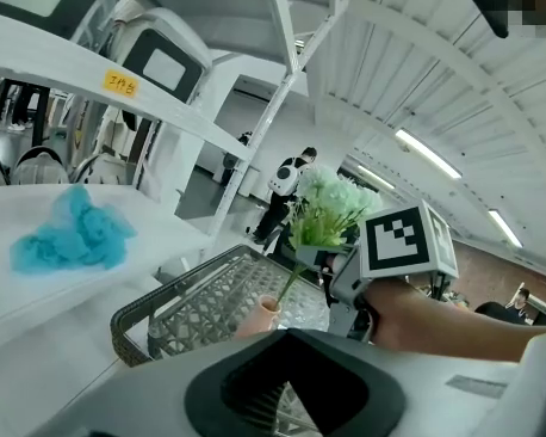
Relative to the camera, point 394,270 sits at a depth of 0.4 feet.
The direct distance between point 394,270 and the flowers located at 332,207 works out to 0.4 feet.
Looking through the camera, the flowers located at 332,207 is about 0.7 feet away.
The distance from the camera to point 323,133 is 13.7 feet.
